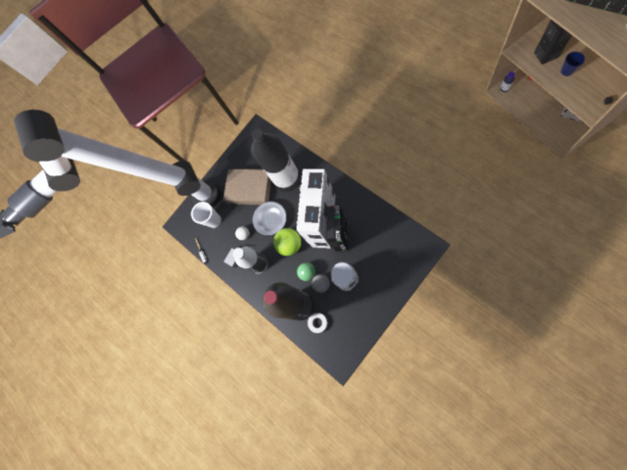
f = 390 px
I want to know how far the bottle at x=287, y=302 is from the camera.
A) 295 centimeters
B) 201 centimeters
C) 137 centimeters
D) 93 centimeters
D

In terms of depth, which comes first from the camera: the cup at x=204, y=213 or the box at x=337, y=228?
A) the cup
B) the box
B

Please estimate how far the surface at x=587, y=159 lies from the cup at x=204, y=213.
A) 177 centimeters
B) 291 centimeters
A

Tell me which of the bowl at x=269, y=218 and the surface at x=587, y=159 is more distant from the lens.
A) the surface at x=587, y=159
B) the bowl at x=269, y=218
A

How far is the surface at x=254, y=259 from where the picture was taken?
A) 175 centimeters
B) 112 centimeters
B

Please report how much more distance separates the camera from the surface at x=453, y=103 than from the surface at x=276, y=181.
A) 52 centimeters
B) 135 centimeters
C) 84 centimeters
C

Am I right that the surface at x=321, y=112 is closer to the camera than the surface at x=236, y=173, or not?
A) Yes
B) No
B

